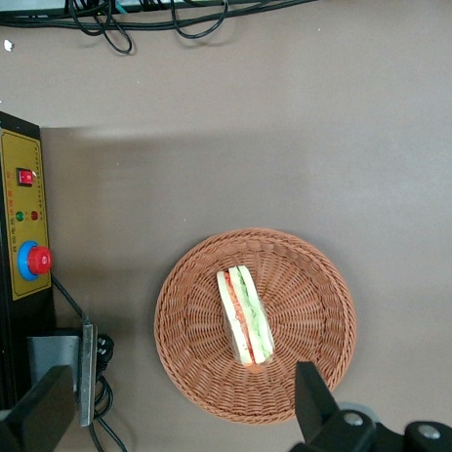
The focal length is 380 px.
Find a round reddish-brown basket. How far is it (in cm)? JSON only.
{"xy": [189, 360], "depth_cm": 59.2}
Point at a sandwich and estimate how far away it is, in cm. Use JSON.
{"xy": [245, 315], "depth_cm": 51.8}
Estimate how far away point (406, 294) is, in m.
0.59
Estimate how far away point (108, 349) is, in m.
0.60
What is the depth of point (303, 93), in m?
0.57
